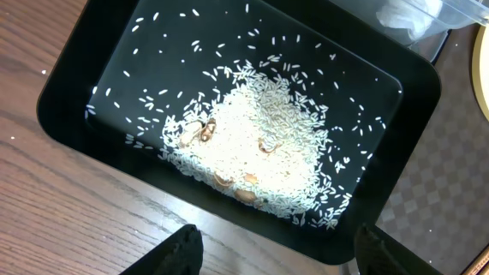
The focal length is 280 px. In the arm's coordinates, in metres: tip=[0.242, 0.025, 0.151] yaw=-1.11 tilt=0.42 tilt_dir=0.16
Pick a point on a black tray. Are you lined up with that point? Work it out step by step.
Black tray: at (96, 44)
Where the gripper would land: (252, 168)
Offset right in the image ≈ -0.124 m
Offset up in the image ≈ 0.102 m
Image right, in the arm's axes = (cos(yaw), sin(yaw)) = (cos(-1.11), sin(-1.11)) = (0.445, -0.896)
Image up, in the arm's axes = (-sin(yaw), cos(yaw)) = (0.896, 0.445)
Move = offset right · image right + offset up · image up = -0.124 · (0.445, -0.896) + 0.102 · (0.896, 0.445) = (0.036, 0.156) m
New position = tip + move = (0.242, 0.025) + (0.036, 0.156) = (0.278, 0.181) m
Length of the move = √(0.036² + 0.156²) = 0.160 m
Lined up (within 0.02 m)? 0.160 ≥ 0.02, so no
